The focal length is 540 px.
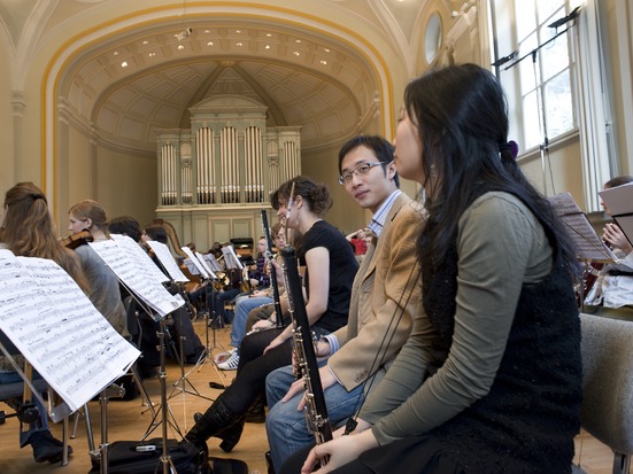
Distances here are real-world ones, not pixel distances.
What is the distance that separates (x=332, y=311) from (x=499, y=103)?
145 cm

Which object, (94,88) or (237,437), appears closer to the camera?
(237,437)

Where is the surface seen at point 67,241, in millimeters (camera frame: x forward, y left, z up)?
(3802, 1762, -32)

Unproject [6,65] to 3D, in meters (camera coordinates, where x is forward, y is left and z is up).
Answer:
(8.72, 5.04, 2.78)

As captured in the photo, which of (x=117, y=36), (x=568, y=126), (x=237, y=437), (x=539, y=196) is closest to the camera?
(x=539, y=196)

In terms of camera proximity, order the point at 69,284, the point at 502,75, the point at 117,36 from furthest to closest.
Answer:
the point at 117,36 → the point at 502,75 → the point at 69,284

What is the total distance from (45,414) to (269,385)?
148cm

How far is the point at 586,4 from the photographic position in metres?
4.43

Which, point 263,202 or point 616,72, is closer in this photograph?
point 616,72

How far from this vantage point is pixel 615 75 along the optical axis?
4238 mm

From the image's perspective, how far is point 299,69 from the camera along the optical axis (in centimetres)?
1186

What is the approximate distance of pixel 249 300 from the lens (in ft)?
14.8

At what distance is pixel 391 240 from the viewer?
1.58m

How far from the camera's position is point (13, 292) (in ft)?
4.27

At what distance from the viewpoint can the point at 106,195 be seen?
474 inches

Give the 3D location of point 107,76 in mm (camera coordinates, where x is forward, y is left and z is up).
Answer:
(10966, 4258, 3276)

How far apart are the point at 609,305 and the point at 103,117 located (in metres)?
11.5

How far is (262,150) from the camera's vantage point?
13.0 meters

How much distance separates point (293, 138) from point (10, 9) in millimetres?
6368

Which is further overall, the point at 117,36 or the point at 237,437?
the point at 117,36

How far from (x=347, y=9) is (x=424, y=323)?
31.0ft

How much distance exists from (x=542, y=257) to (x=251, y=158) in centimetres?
1231

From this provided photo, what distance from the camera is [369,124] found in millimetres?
10982
